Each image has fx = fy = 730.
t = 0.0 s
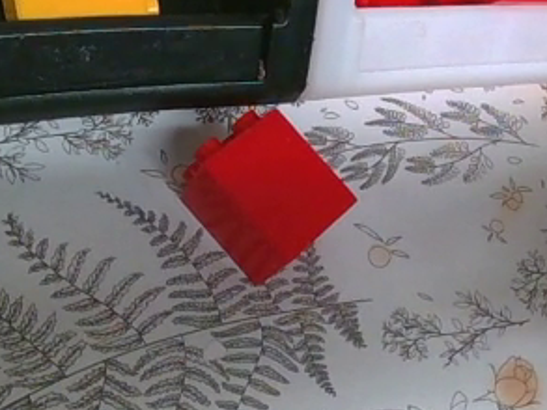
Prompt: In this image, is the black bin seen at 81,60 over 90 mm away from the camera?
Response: yes

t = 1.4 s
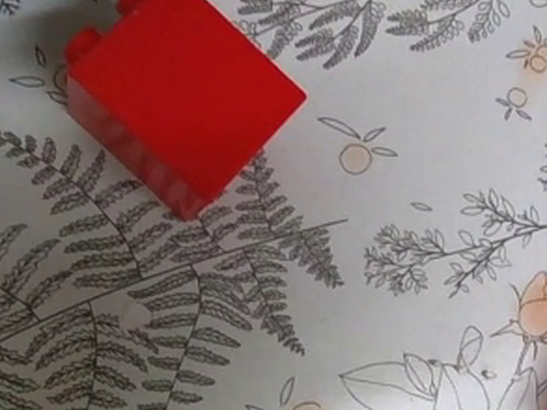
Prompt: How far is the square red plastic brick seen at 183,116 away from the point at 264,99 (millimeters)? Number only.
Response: 17

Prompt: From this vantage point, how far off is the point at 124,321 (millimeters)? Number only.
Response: 166

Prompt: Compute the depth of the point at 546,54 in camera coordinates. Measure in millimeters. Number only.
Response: 208

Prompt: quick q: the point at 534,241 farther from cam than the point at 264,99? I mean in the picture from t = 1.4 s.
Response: yes

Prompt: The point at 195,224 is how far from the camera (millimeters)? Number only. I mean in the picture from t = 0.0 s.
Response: 236

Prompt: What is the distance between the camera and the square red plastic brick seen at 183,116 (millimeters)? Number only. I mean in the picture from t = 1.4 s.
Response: 145

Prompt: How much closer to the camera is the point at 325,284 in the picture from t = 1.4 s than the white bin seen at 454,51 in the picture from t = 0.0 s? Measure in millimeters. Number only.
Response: 63

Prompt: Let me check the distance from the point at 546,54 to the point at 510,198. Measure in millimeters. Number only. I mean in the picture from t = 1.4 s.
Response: 44

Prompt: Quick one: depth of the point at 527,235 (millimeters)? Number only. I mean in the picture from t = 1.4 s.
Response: 197

